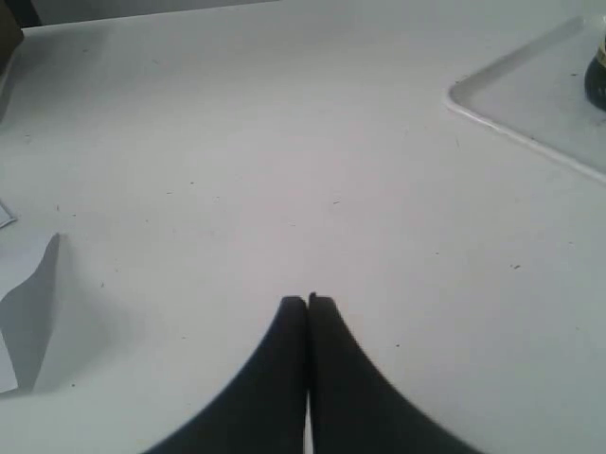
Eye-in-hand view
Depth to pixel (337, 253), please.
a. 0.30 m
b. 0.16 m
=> a.
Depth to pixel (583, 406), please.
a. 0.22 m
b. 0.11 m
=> a.
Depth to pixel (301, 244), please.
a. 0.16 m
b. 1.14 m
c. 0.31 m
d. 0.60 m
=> c.
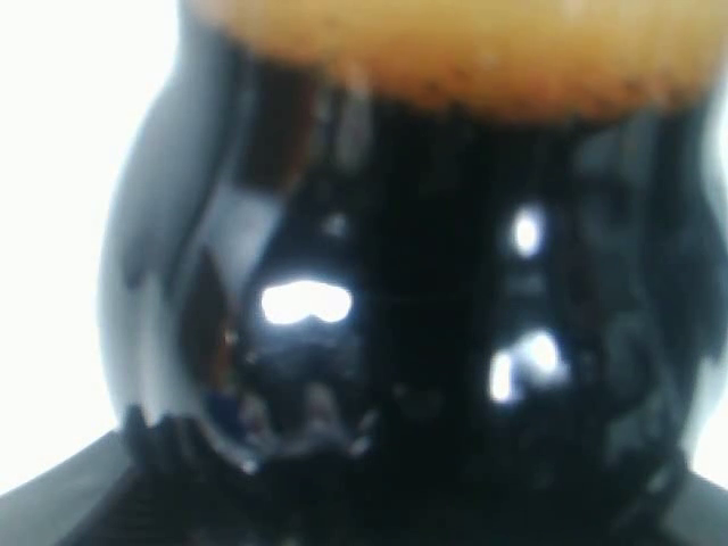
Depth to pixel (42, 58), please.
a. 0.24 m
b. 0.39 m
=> b.
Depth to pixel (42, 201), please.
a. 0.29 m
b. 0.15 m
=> a.
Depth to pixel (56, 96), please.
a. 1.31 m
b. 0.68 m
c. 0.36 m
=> c.
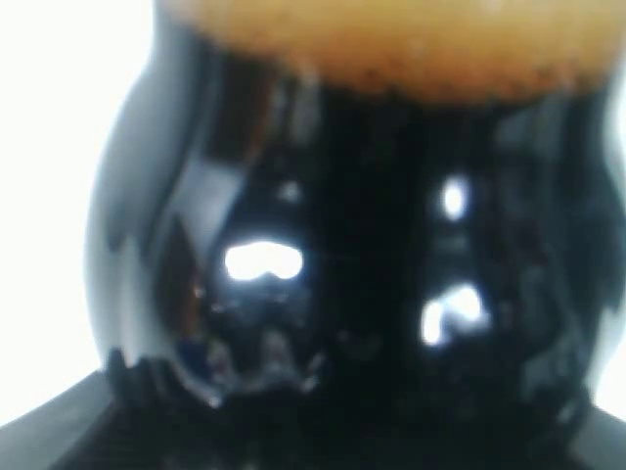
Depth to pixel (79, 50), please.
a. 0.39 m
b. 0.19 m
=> a.
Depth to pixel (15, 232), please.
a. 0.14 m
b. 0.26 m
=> b.
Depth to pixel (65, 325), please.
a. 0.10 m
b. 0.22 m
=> b.
